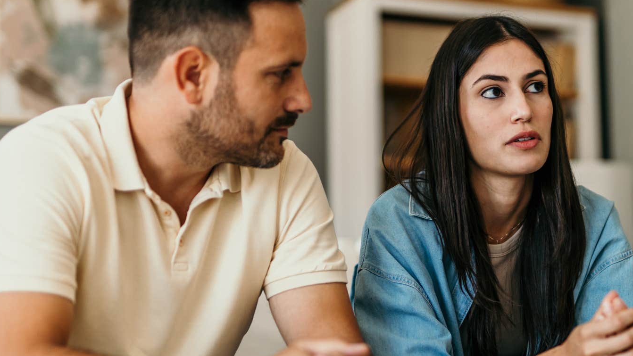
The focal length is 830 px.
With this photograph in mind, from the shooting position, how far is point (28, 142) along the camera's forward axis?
3.78 feet

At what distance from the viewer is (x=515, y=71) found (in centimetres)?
148

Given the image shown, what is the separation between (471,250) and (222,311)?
0.46m

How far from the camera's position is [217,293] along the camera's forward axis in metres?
1.25

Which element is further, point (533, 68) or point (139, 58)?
point (533, 68)

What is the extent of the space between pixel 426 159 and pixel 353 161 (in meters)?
1.86

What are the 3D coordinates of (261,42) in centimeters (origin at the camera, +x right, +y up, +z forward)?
(-8, 19, 118)

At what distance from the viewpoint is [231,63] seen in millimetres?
1183

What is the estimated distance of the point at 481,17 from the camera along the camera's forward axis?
1.55m

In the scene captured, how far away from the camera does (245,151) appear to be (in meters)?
1.21

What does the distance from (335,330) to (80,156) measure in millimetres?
440

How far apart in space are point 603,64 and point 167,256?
3056 millimetres

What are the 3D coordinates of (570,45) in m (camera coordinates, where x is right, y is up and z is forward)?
(1.12, 0.58, 3.61)

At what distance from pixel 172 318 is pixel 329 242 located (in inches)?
10.8

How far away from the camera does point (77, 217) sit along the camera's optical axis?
1.13 metres

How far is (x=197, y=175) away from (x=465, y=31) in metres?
0.59

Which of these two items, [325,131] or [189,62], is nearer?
[189,62]

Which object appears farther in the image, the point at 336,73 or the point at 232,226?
the point at 336,73

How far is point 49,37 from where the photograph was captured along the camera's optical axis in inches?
134

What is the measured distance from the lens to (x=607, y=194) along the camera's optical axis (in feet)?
10.2

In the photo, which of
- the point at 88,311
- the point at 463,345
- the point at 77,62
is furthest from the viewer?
the point at 77,62

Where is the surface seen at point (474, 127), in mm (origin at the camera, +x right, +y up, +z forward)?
(284, 91, 1479)

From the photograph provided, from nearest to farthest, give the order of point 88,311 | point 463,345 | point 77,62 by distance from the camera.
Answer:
1. point 88,311
2. point 463,345
3. point 77,62
